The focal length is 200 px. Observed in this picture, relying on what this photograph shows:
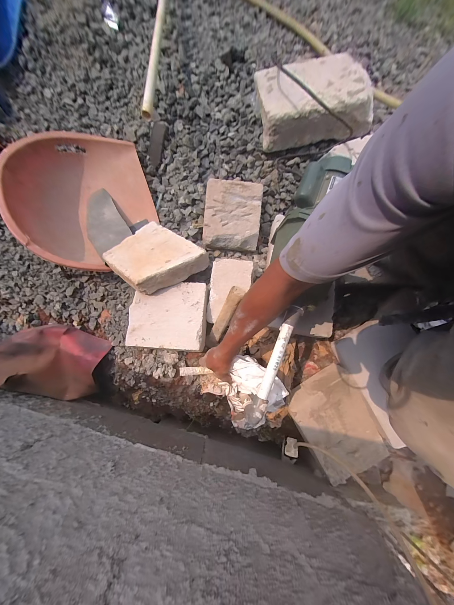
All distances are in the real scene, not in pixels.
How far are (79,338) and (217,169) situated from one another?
0.693 meters

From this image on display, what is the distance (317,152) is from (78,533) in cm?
94.4

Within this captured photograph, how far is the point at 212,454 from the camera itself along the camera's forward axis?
0.579 meters

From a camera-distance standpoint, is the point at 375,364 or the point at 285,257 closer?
the point at 285,257

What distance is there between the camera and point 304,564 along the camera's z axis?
312mm

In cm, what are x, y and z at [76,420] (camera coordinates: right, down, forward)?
(-41.0, 32.2, 55.0)

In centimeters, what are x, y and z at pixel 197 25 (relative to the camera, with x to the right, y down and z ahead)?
(-9.0, -85.5, 62.5)

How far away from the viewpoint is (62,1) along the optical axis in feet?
1.929

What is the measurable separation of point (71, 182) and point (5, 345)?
528 mm

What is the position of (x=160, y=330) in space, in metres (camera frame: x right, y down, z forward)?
(-0.181, 0.078, 0.551)

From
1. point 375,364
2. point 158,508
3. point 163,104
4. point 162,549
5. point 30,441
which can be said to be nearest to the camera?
point 162,549

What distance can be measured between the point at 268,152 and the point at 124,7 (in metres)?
0.568

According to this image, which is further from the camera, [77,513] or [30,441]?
[30,441]

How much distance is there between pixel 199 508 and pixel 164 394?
32.5cm

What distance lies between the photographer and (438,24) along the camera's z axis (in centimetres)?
84.7

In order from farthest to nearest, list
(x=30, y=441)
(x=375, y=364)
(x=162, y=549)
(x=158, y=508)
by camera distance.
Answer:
(x=375, y=364), (x=30, y=441), (x=158, y=508), (x=162, y=549)

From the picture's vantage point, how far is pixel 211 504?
38.4 centimetres

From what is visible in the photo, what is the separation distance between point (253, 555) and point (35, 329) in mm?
752

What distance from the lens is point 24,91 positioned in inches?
28.36

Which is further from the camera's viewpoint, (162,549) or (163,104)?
(163,104)

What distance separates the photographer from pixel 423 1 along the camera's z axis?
0.896 metres

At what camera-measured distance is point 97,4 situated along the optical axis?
566 millimetres

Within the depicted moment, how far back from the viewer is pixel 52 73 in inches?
27.16
